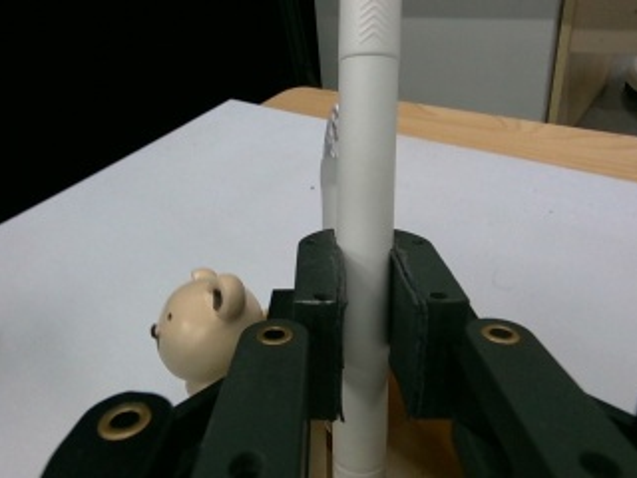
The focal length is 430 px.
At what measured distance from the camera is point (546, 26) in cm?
112.1

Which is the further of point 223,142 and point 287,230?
point 223,142

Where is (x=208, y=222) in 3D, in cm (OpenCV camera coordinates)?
(-8.0, -1.2, 31.5)

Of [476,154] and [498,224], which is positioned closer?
[498,224]

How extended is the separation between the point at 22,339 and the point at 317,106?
13.90 inches

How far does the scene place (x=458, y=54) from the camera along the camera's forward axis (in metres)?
1.307

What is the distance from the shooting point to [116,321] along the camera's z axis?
9.98 inches

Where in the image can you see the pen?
(367, 150)

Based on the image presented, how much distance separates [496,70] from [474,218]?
3.924 feet

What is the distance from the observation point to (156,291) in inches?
10.51

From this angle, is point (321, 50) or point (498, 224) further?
point (321, 50)

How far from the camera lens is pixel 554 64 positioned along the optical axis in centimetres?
116.5

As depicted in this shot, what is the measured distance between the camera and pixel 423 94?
1.456m

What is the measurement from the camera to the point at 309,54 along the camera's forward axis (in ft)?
4.594

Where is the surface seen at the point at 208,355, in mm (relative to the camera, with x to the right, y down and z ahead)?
(-25, 26, 98)

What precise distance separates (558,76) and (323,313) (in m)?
1.368

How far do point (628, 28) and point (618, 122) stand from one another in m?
0.437

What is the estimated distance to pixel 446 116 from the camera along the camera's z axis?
411 millimetres
